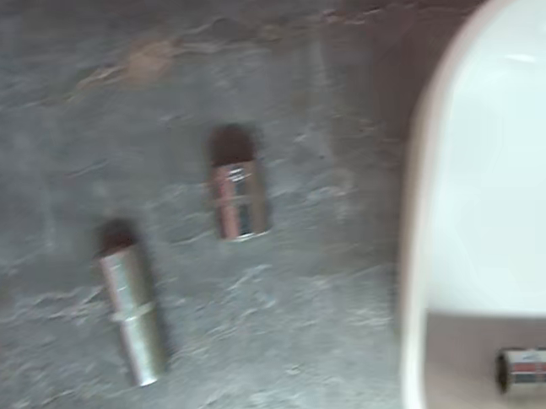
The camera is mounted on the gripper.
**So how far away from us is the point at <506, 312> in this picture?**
22.9 cm

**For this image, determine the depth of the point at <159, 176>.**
22.7 cm

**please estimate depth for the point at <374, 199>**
22.7 cm

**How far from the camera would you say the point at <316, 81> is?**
22.2 cm

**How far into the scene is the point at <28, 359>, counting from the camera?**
23.6 cm

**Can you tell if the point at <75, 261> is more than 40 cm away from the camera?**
No

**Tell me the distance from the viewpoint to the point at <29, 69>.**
22.3 cm

